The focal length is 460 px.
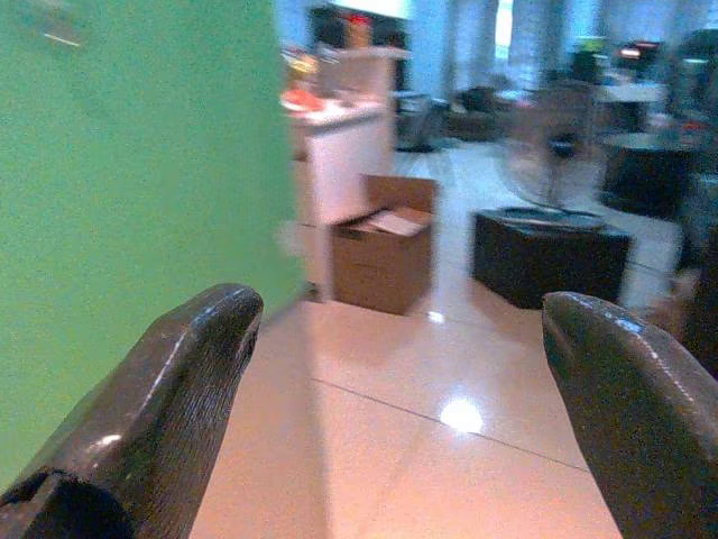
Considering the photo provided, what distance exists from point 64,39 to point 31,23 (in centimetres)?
1.9

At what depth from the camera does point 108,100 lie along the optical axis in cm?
33.4

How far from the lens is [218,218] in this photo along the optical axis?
1.466 feet

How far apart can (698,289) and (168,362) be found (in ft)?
3.672

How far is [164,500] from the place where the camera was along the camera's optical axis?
2.58 inches

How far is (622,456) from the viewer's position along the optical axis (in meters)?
0.073

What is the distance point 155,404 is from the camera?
0.205ft

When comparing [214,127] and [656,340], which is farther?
[214,127]

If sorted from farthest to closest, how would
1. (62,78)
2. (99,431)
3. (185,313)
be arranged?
(62,78), (185,313), (99,431)

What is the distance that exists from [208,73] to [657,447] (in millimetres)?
434

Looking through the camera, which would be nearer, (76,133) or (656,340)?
(656,340)

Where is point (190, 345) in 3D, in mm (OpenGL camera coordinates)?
(-27, -12, -72)

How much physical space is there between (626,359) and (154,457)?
0.235 ft

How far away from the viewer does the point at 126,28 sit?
33.4cm

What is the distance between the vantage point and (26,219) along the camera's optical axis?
0.302 metres

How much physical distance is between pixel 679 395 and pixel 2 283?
364 mm

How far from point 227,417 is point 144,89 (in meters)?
0.349

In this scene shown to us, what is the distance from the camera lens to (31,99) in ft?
0.960

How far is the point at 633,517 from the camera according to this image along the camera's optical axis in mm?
72

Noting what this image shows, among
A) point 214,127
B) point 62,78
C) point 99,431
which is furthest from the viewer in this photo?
point 214,127

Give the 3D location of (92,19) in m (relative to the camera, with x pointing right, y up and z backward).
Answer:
(-0.187, 0.174, -0.313)

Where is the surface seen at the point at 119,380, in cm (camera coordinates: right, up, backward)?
(-3.5, -1.5, -6.5)

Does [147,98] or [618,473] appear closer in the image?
[618,473]
